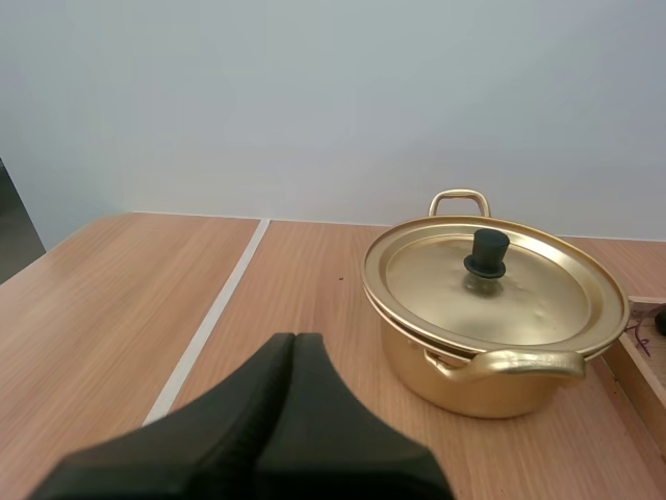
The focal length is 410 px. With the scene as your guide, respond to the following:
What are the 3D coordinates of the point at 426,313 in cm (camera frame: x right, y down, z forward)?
(5.2, 3.8, 24.4)

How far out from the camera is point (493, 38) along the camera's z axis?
38.3 cm

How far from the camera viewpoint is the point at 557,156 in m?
0.433

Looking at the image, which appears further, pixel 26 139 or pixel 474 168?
pixel 26 139

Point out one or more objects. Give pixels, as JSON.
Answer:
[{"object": "pot", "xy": [468, 388]}]

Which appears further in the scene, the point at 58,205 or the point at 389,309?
the point at 58,205

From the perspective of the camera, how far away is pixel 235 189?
19.46 inches

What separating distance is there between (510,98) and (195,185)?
371mm

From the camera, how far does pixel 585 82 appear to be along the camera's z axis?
0.394 m

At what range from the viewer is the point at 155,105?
450 mm

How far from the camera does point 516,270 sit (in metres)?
0.282

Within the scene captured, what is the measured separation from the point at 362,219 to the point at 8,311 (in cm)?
36.0

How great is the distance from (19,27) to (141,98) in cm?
13.4

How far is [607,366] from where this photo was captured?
0.302 meters

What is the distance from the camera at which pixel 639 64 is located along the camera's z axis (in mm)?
381

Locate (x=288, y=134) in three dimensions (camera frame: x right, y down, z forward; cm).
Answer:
(-5.8, -12.8, 45.2)

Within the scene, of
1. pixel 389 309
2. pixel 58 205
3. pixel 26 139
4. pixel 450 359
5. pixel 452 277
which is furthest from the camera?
pixel 58 205

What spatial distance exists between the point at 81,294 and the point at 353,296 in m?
0.251
